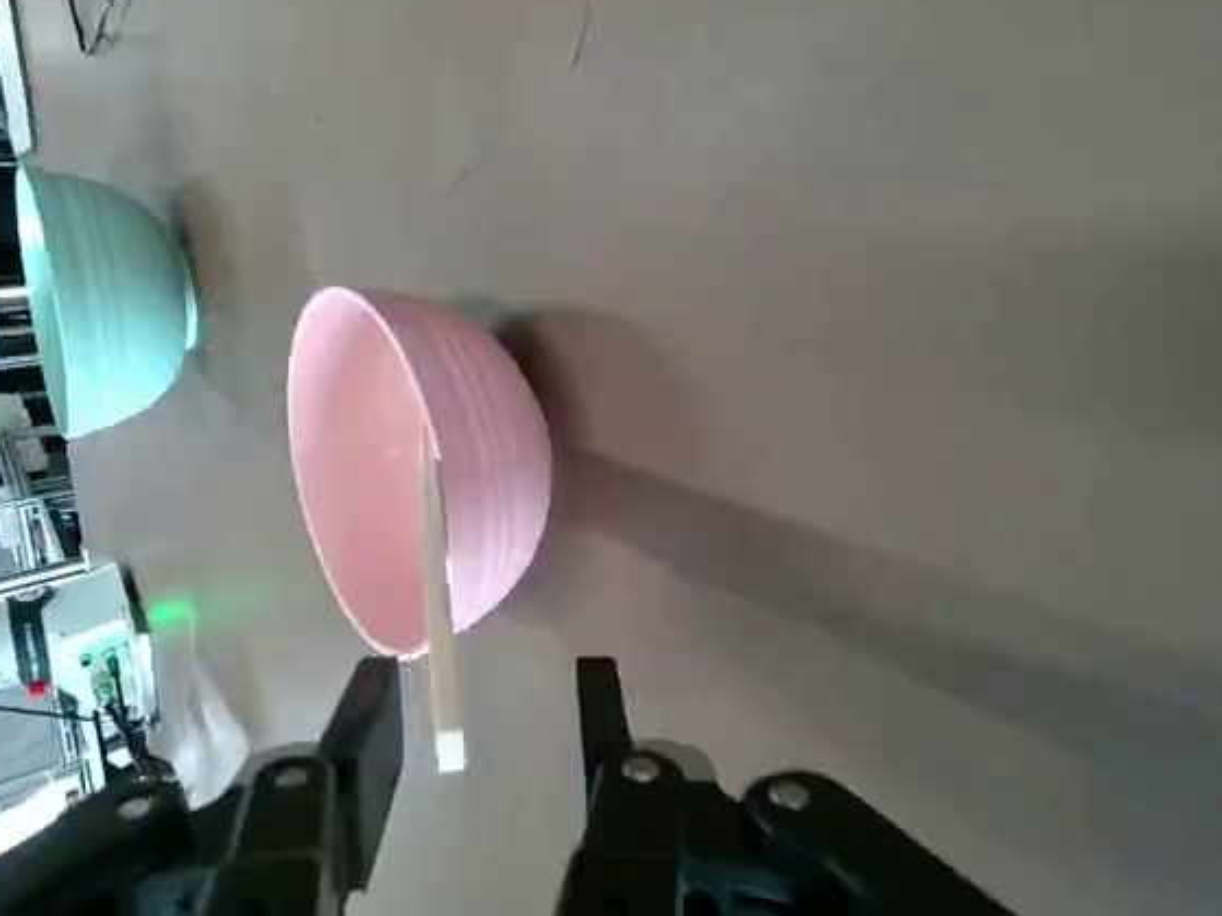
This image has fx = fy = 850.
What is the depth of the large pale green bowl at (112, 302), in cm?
58.9
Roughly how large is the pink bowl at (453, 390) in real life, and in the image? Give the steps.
Real size ≈ 10.7 cm
Opposite edges: (419, 300), (419, 652)
Size in pixels = 652 - 300 = 352 px
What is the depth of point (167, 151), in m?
0.644
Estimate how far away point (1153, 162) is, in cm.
13.1
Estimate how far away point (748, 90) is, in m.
0.192
